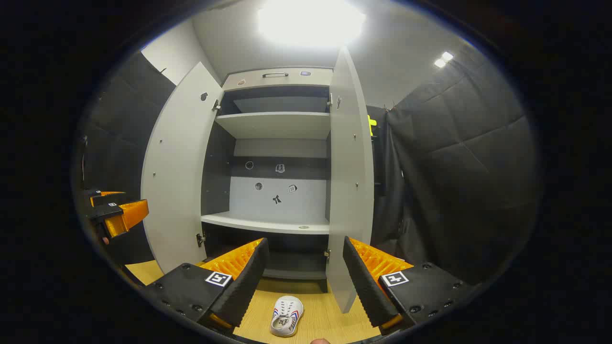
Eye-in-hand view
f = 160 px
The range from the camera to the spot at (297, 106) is 28.0 inches.
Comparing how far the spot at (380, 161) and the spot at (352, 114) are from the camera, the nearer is the spot at (352, 114).
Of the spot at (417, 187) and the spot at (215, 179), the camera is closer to the spot at (215, 179).
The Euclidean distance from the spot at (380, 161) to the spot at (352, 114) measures 36.5 inches.
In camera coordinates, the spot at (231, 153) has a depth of 28.2 inches.
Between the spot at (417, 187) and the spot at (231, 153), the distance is 45.1 inches.
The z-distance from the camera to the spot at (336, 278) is 11.8 inches.
